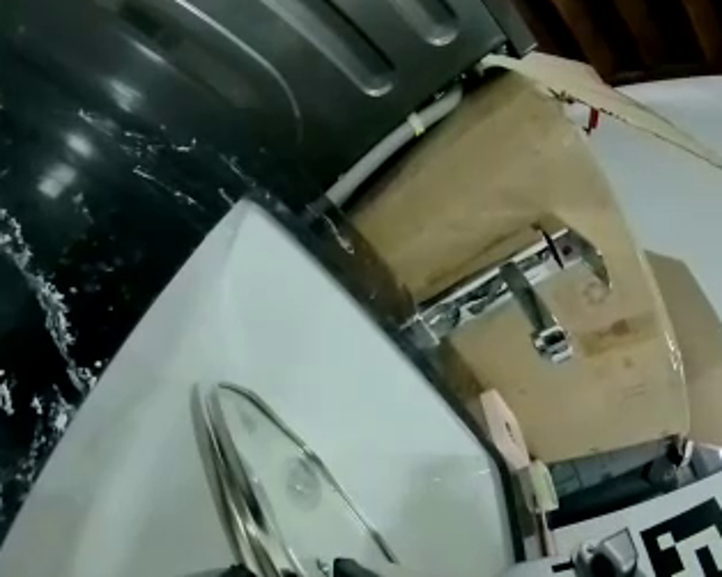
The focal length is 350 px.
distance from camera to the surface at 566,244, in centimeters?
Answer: Looks like 32.6 cm.
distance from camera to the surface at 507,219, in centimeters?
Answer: Looks like 37.2 cm.
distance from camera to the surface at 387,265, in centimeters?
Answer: Looks like 40.8 cm.
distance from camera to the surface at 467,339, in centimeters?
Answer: Looks like 45.3 cm.
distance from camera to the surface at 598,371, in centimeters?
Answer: Looks like 43.5 cm.
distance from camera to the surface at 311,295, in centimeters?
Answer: Looks like 30.6 cm.
